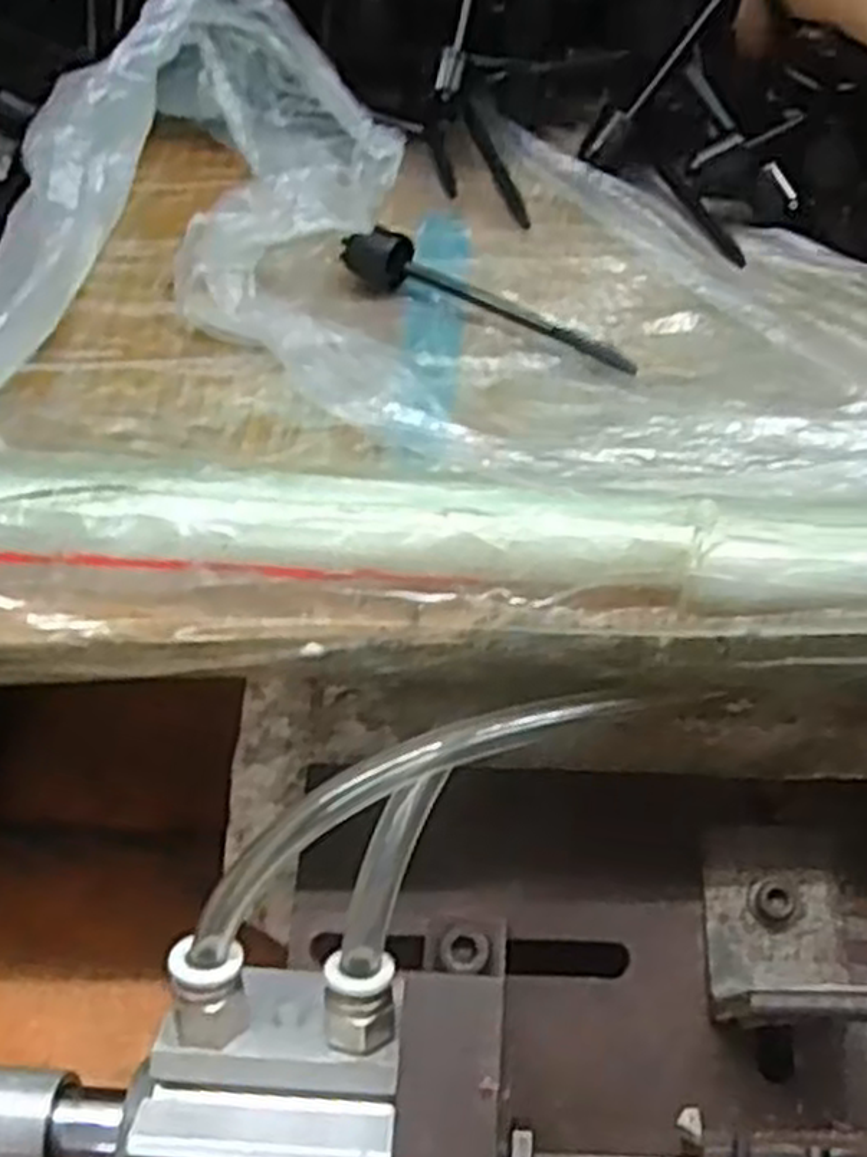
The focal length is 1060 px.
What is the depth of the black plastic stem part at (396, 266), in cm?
28.2
